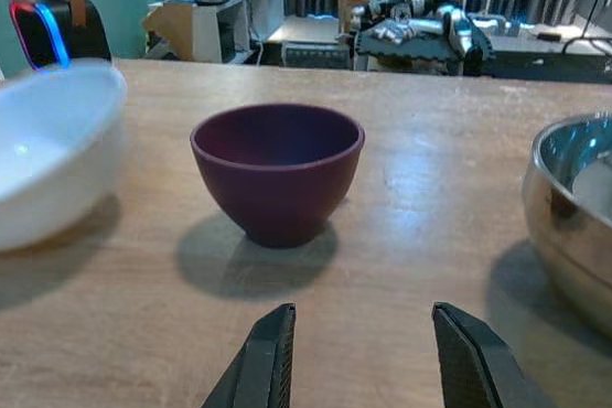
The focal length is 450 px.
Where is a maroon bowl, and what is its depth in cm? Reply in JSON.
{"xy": [268, 176], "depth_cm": 22.4}
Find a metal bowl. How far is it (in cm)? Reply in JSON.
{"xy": [594, 184], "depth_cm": 26.5}
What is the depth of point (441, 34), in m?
1.489
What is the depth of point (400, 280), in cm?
26.0
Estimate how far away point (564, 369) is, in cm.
20.9
